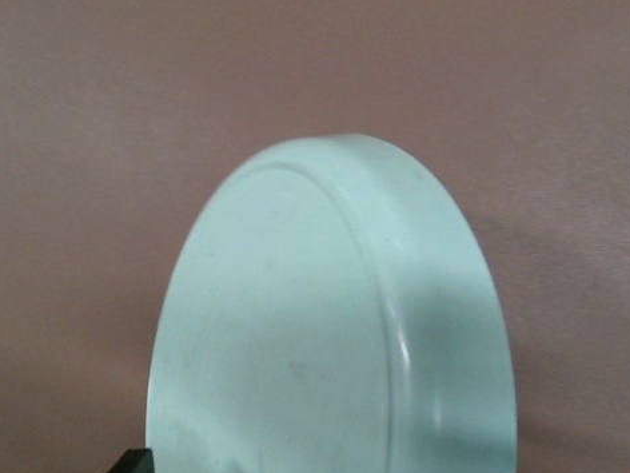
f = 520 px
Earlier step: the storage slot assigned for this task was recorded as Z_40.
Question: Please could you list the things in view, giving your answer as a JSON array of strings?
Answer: ["pale green dish-like object", "brown surface", "small dark shape at the bottom left edge"]

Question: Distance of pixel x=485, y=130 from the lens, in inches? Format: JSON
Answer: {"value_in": 8.6}

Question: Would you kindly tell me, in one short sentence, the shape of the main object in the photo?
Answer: It is rounded, with a flat face and a curved rim.

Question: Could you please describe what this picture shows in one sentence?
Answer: The picture shows a pale green, rounded, smooth dish-like object seen close up against a plain brown surface, with a small dark shape at the bottom left edge.

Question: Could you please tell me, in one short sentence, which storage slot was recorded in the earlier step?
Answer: The recorded storage slot was Z_40.

